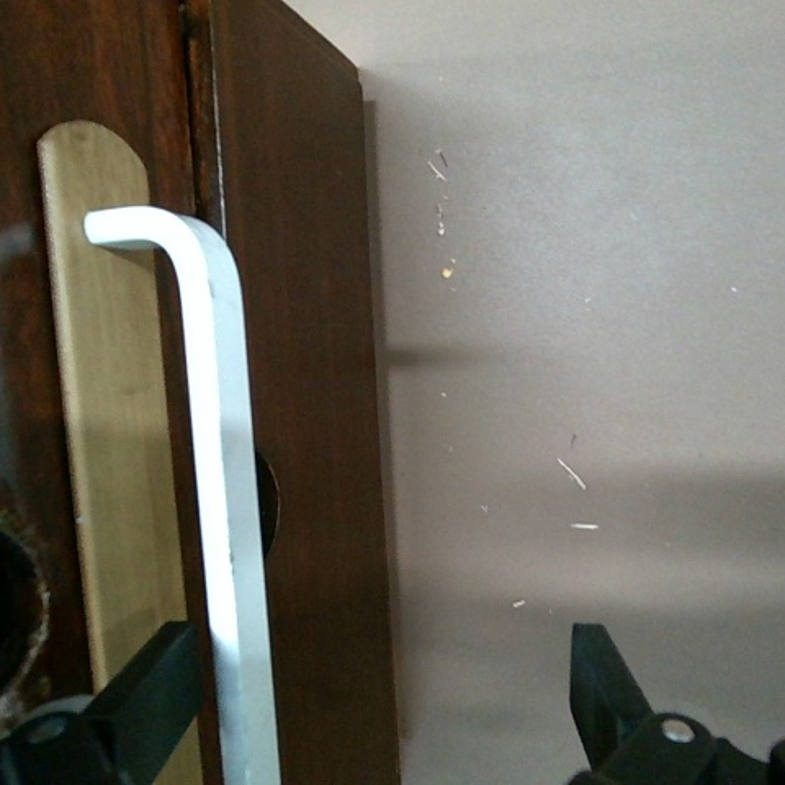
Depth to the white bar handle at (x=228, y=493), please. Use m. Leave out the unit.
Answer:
0.136
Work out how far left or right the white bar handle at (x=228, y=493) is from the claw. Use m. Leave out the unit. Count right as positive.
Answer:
-0.032
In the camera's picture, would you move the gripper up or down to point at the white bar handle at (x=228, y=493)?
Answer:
up
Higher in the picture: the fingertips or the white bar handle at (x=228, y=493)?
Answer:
the white bar handle at (x=228, y=493)
